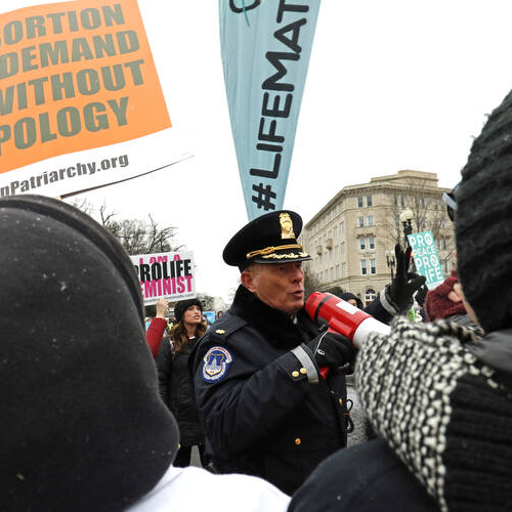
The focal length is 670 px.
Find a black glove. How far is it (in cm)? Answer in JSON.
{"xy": [403, 282], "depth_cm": 241.1}
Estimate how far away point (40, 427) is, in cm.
90.3
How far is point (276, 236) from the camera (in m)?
2.377
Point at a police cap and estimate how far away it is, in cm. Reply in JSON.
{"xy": [266, 241], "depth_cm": 237.2}
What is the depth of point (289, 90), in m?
2.456
